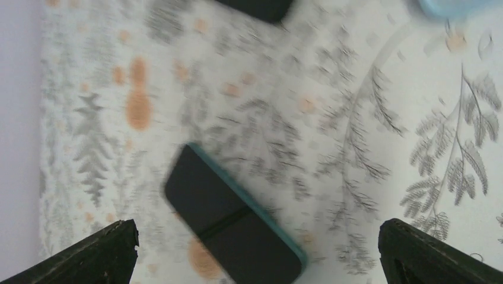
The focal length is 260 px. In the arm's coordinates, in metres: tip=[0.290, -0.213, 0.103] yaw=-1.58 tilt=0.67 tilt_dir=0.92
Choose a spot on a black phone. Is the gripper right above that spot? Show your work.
Black phone: at (254, 249)
Where the gripper would land: (332, 184)
Gap right in the image ≈ -0.058 m
Gap up in the image ≈ -0.058 m
Image right, in the arm's axes = (cos(yaw), sin(yaw)) = (cos(-1.58), sin(-1.58)) = (-0.009, -1.000)
Image up, in the arm's axes = (-sin(yaw), cos(yaw)) = (1.000, -0.009)
Move = gap right · image right + gap up · image up = -0.058 · (-0.009, -1.000) + (-0.058) · (1.000, -0.009) = (-0.057, 0.059) m
Target = tip + move = (0.290, -0.213) + (-0.057, 0.059) = (0.233, -0.154) m
Distance to move = √((-0.057)² + 0.059²) = 0.082 m
Lined up (within 0.02 m)? 0.082 ≥ 0.02, so no
